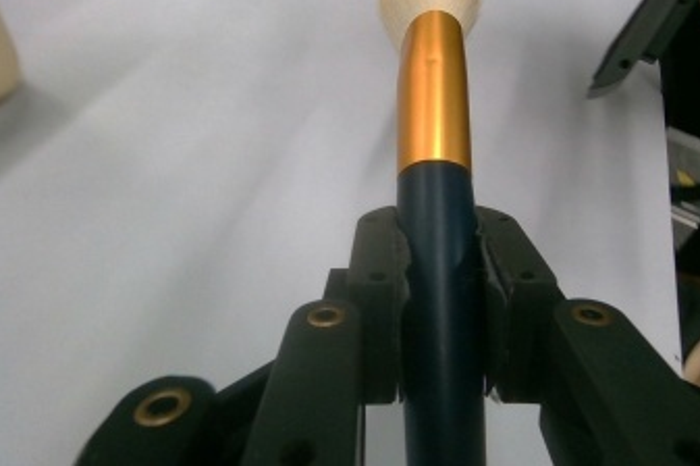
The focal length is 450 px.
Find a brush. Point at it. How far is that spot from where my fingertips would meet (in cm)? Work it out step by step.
Where the fingertips would meet: pixel (429, 246), depth ≈ 11.4 cm
Brush: pixel (428, 3), depth ≈ 10.6 cm
Forward = object depth - fingertip depth = 10.6 - 11.4 = -0.8 cm
Right of the fingertips ≈ -0.1 cm
Down from the fingertips ≈ -5.8 cm
Total distance = √(forward² + right² + down²) = √((-0.8)² + (-0.1)² + (-5.8)²) = 5.9 cm
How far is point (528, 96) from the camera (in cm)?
29.1
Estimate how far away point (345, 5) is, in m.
0.303
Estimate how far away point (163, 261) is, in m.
0.166
